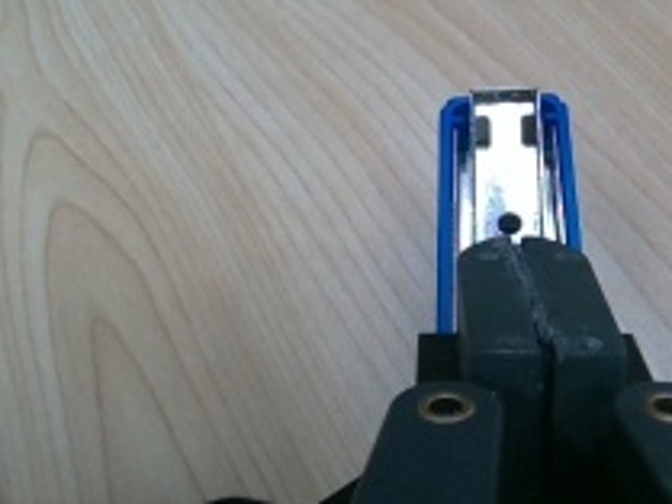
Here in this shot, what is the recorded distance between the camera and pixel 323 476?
0.461 ft

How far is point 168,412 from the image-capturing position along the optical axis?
156mm

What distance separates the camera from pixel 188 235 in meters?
0.181

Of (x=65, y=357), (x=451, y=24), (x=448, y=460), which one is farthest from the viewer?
(x=451, y=24)

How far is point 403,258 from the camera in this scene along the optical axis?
6.48 inches

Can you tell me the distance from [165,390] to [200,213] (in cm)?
4.7

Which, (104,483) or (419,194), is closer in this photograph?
(104,483)

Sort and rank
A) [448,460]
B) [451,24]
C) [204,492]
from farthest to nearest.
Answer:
[451,24] → [204,492] → [448,460]

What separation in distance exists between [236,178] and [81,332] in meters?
0.052

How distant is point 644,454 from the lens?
0.199ft

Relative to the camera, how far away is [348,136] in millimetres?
189

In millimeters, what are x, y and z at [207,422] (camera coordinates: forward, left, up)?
(152, 26, -36)

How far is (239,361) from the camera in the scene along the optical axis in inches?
6.25

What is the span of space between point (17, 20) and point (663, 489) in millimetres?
246

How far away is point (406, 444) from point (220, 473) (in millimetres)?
89

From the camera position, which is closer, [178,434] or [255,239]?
[178,434]

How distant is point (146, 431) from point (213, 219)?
0.054 m

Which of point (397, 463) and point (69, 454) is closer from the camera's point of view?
point (397, 463)

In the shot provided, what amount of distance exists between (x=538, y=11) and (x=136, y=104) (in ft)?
0.394

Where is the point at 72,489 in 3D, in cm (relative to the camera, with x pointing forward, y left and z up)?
(15.1, 5.2, -4.8)

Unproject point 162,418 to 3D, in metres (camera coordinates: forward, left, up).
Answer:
(0.155, 0.035, -0.035)

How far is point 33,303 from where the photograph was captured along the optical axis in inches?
7.06

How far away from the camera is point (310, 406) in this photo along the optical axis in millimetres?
149
